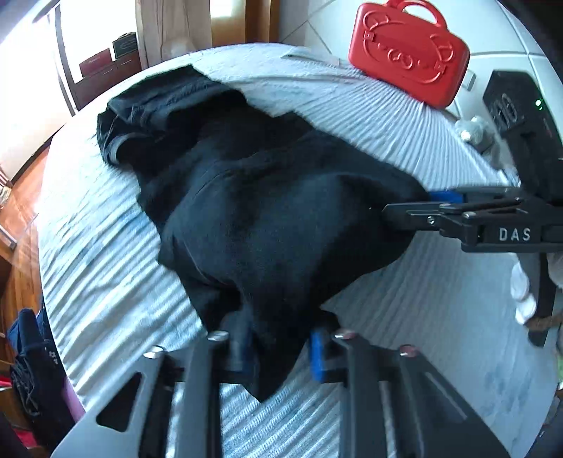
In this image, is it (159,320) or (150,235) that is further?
(150,235)

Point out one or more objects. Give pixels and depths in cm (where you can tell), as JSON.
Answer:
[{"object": "striped blue-white bed", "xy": [415, 140], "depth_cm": 28.9}, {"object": "red plastic case", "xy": [408, 53]}, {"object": "black folded garment", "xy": [274, 225], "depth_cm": 11.1}]

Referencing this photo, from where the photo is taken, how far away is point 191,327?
0.136 meters

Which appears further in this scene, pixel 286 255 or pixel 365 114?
pixel 365 114

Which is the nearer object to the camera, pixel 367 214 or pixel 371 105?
pixel 367 214

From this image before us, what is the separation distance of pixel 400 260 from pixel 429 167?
0.622 ft

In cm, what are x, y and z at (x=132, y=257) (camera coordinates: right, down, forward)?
(-12.9, 1.5, 15.9)

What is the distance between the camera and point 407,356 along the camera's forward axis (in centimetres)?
6.2

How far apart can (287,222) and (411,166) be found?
0.796 feet

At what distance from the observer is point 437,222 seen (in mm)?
108

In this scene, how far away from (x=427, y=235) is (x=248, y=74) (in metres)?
0.484

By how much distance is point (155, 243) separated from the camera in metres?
0.168

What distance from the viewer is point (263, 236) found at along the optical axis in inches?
4.26

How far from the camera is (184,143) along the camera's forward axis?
0.645 feet

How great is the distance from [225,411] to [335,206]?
14.7cm

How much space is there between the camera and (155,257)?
161 millimetres

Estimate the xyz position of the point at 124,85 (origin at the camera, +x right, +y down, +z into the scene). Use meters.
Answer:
(-0.500, -0.501, 0.429)

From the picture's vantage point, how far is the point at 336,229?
0.105 meters
